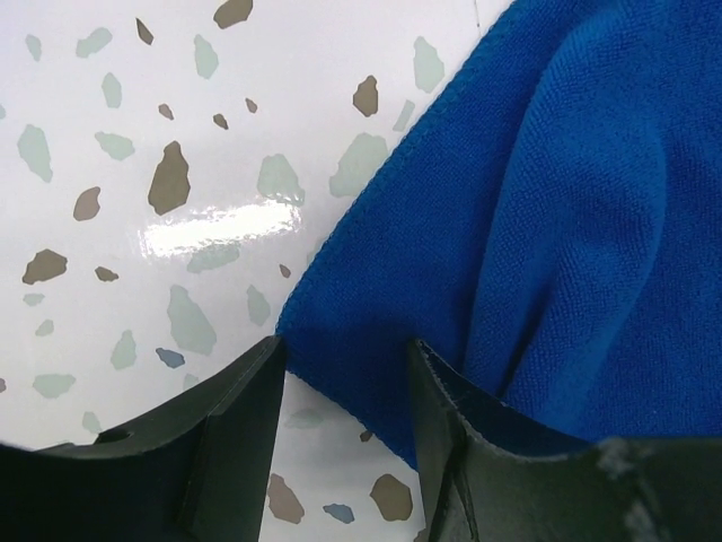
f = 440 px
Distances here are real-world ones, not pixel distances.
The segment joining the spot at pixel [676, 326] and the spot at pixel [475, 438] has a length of 0.109 m.
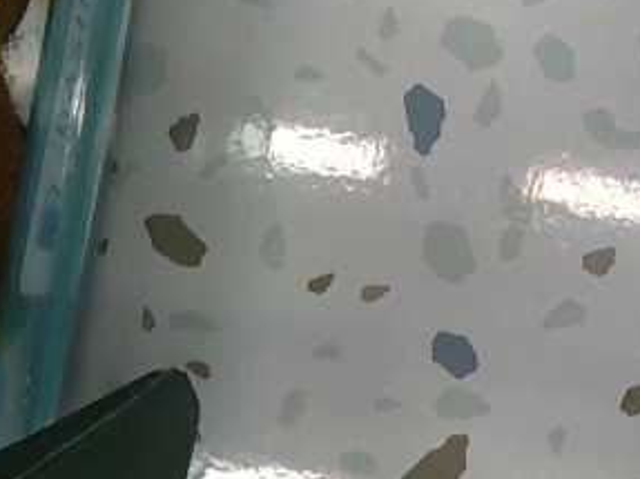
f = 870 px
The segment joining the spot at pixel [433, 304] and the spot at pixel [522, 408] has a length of 0.042 m.
